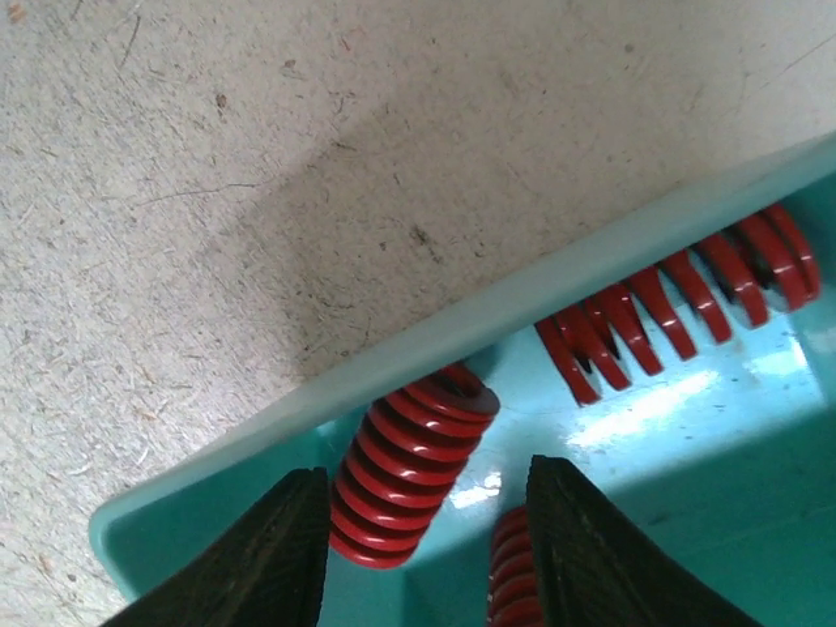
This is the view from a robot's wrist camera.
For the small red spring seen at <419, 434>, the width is 2.7 centimetres.
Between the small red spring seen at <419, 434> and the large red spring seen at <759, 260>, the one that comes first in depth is the large red spring.
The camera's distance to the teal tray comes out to 13.2 centimetres.
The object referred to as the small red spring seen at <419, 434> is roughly 5.6 centimetres long.
